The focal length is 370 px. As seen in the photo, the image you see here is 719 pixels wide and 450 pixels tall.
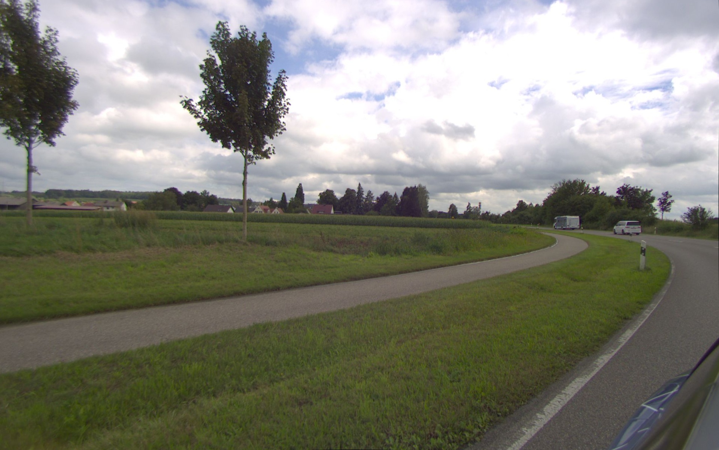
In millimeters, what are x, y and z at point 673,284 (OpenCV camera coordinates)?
(8238, 1572, 9612)

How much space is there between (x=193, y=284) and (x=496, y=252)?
49.4ft

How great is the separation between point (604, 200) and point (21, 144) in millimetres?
89877

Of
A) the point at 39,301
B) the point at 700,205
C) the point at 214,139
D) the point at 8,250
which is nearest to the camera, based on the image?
the point at 39,301

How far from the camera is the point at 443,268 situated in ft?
42.3

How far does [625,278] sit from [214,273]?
10.7 metres

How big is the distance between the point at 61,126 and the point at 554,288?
678 inches

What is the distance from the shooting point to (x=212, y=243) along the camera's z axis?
11967 millimetres

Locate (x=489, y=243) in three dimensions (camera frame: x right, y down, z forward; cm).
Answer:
(796, 127, 2196)

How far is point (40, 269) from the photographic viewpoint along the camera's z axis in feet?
26.0

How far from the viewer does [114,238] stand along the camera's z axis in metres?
11.1

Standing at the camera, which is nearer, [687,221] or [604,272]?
[604,272]

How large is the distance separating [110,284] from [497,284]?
8817 millimetres

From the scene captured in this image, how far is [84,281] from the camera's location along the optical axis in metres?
7.62

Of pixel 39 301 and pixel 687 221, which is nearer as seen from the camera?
pixel 39 301

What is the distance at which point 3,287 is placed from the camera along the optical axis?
267 inches

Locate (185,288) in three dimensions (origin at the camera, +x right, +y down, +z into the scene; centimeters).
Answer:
(-358, 137, 785)

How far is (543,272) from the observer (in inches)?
461

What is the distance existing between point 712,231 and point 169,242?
58495mm

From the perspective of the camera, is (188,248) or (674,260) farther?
(674,260)

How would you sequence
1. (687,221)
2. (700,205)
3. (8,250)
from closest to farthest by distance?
(8,250), (700,205), (687,221)

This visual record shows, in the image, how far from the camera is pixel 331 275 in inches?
406

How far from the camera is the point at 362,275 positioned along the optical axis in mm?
10759
